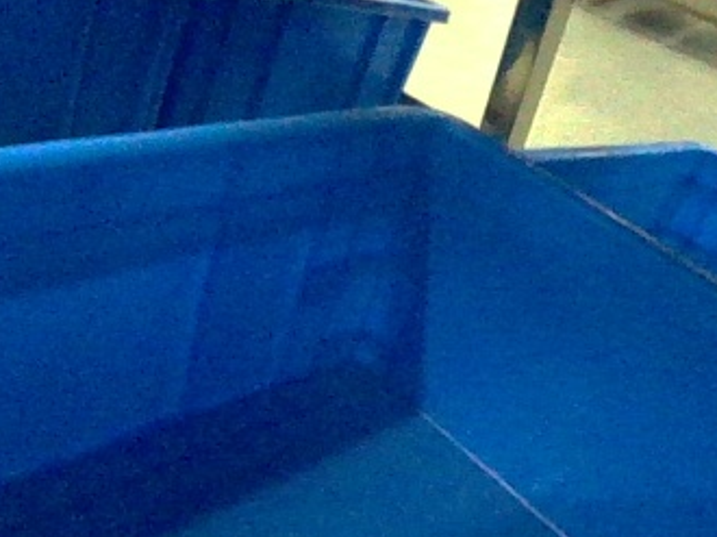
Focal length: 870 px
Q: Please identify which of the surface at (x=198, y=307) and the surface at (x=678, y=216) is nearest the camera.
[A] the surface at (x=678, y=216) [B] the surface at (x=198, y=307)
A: [B]
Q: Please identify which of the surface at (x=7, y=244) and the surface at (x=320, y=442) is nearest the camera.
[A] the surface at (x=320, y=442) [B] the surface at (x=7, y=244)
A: [B]
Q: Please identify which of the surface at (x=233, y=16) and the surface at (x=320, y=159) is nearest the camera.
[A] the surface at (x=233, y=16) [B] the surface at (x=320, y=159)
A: [B]
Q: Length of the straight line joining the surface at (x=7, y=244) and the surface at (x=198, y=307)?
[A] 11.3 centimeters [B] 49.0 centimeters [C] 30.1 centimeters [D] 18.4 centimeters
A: [A]
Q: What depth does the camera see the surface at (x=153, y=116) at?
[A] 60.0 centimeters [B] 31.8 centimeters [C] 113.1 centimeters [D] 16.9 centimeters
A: [A]
